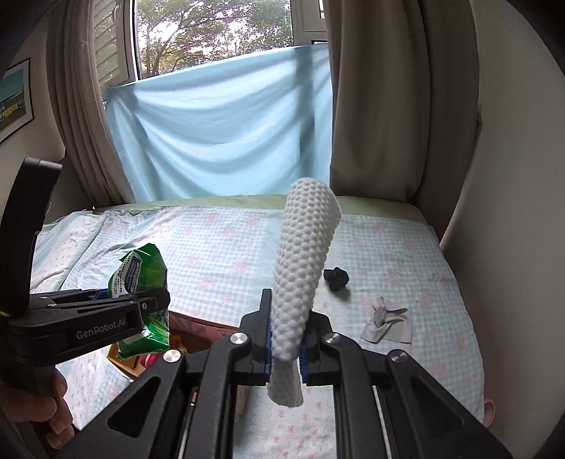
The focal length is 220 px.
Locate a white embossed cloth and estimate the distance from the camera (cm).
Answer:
(304, 261), 9.9 cm

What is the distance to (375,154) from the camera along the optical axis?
687 millimetres

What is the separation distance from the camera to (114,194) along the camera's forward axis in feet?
3.235

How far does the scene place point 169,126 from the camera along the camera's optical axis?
35.15 inches

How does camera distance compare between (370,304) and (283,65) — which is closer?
(370,304)

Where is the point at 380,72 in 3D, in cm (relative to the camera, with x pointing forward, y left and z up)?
(47.9, -31.1, 53.7)

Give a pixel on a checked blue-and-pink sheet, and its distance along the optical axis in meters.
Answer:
(212, 240), 0.703 meters

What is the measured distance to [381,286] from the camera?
1.715ft

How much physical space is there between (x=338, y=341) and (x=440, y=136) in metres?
0.847

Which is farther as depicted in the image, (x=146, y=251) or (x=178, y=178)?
(x=178, y=178)

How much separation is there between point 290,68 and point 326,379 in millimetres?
993

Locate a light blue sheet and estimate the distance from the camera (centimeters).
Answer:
(219, 141), 94.5 centimeters

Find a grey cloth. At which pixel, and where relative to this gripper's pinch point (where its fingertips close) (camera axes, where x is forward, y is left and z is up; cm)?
[386,323], offset (30.9, -24.1, -15.3)

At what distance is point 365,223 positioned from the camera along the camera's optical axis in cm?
69.7

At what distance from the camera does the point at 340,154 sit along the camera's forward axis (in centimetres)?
74.5

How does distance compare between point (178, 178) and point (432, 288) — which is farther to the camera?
point (178, 178)

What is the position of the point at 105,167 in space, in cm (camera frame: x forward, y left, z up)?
(84.0, 97.4, 40.7)

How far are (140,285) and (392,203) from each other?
876 millimetres

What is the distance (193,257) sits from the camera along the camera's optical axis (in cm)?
65.2

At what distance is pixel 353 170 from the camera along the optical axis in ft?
2.523

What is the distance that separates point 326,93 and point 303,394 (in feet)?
3.363
